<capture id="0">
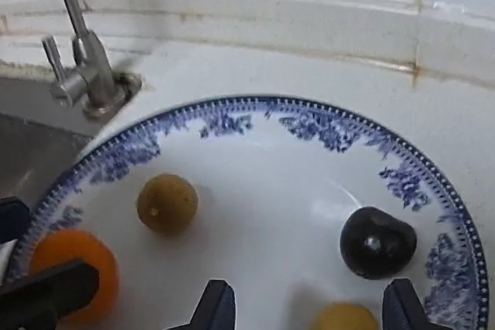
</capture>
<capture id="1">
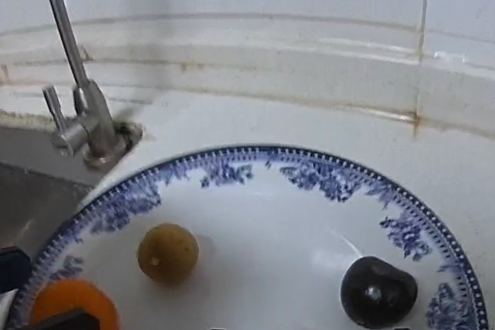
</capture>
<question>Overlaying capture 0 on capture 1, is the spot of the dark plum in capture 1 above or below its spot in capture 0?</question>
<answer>below</answer>
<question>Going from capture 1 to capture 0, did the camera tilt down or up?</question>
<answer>down</answer>
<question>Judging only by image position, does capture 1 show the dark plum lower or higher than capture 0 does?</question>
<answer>lower</answer>
